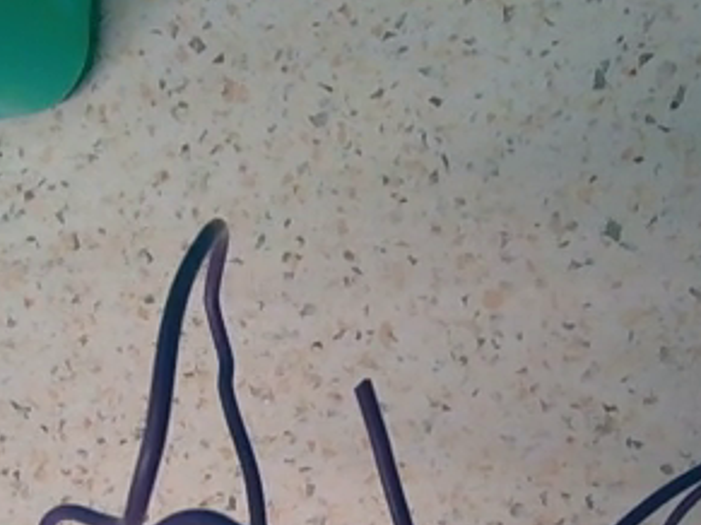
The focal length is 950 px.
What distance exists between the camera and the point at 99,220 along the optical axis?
0.24 m

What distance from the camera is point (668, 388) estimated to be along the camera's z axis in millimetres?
173

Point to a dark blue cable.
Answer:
(205, 516)

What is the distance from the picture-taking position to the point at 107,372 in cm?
22.9

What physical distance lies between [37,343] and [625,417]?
0.477 feet

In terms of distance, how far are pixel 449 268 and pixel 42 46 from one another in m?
0.11

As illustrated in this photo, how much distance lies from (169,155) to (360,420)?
0.08 metres

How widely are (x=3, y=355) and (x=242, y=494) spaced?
0.08m

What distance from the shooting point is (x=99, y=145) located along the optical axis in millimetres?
243

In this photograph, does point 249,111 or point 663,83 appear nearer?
point 663,83

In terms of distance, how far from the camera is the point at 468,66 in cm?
20.5

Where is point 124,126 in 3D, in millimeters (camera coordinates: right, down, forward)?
(-55, -32, 241)

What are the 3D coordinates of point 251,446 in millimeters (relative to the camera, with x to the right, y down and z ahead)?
(-22, 41, 207)

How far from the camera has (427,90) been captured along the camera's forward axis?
0.682 ft

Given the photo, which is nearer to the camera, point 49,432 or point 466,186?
point 466,186

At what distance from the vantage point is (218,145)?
22.8 cm

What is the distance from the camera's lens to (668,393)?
0.566 ft

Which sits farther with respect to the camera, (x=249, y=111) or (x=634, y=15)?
(x=249, y=111)
